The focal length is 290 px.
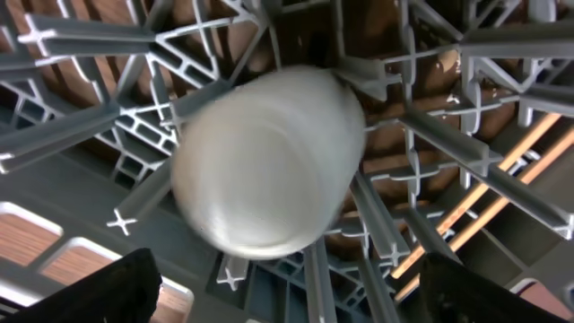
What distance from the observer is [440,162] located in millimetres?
201

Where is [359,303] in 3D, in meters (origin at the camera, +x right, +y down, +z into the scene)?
(0.059, 0.119, 0.244)

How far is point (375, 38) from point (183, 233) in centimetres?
18.2

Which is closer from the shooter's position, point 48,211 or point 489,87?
point 48,211

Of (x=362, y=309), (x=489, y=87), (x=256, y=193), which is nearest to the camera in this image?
(x=256, y=193)

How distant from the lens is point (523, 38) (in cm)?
12.8

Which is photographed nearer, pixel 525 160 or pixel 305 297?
pixel 525 160

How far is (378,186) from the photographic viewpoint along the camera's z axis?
0.216 m

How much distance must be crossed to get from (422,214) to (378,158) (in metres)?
0.053

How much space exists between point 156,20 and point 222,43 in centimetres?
3.9

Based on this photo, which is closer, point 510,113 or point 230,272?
point 230,272

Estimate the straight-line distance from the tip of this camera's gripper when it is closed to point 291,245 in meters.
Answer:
0.007

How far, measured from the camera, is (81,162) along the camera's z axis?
199 mm

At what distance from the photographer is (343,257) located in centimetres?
23.8

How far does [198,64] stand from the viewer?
17.4 centimetres

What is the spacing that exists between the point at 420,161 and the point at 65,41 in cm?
20.9

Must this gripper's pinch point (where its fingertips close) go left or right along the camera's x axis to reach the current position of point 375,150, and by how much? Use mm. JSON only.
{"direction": "right", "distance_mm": 62}

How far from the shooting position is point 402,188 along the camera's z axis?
21.7 centimetres

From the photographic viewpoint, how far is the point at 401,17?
6.58 inches

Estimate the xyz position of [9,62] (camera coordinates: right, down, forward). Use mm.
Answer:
(-157, -56, 162)

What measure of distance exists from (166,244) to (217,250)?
3.8 cm

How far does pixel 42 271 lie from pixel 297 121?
145 mm

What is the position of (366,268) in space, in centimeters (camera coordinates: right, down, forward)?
(5.8, 8.1, 22.0)

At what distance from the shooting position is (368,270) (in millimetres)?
218

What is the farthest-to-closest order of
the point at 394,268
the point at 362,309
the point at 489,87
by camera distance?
the point at 362,309 → the point at 394,268 → the point at 489,87

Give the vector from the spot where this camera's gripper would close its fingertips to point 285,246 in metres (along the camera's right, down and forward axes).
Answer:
(0.000, -0.006, 0.001)

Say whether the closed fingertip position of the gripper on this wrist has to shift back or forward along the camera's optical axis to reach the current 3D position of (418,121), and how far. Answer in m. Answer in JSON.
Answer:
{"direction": "forward", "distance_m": 0.069}
